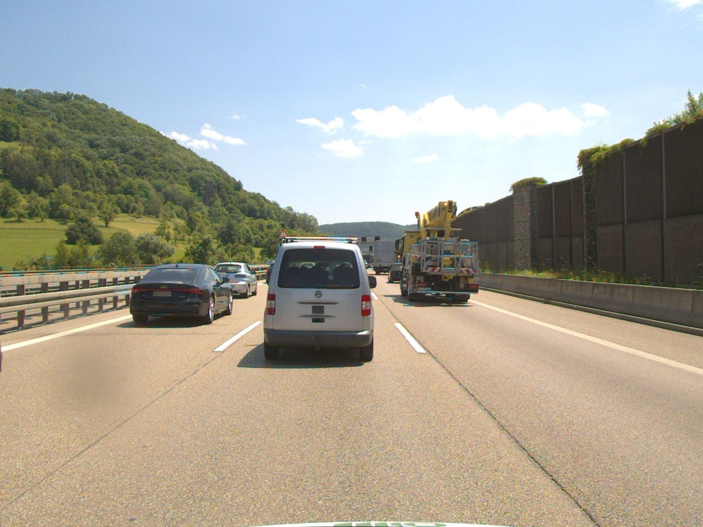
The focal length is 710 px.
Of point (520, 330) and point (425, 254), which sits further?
point (425, 254)

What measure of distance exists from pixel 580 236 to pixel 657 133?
12.8 meters

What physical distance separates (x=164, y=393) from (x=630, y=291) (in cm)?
1661

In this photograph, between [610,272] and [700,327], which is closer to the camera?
[700,327]

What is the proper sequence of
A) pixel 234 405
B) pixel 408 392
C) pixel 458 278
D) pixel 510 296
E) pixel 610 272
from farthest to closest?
1. pixel 510 296
2. pixel 458 278
3. pixel 610 272
4. pixel 408 392
5. pixel 234 405

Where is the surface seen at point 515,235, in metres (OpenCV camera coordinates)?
(10.02, -1.65, 43.35)

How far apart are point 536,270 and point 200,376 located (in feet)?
102

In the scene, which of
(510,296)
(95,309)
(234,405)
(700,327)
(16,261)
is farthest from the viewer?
(16,261)

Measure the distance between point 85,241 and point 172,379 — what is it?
7430 centimetres

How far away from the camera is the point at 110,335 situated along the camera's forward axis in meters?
14.8

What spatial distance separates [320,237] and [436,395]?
400 cm

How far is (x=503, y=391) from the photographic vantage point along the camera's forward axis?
28.0 ft

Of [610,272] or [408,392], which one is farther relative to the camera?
[610,272]

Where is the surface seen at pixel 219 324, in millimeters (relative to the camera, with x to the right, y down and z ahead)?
(-3211, 1418, 17264)

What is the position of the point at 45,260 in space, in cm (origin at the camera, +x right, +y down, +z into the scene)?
(-3234, -34, 7514)

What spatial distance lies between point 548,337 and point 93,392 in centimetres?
970

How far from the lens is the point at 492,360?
36.7ft

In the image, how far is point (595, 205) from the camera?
97.9ft

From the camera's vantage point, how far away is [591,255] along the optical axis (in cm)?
2993

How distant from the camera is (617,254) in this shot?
27473 millimetres

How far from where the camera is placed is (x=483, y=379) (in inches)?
370

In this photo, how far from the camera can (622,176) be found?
26.9 m

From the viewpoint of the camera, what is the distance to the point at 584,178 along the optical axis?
30.0 metres
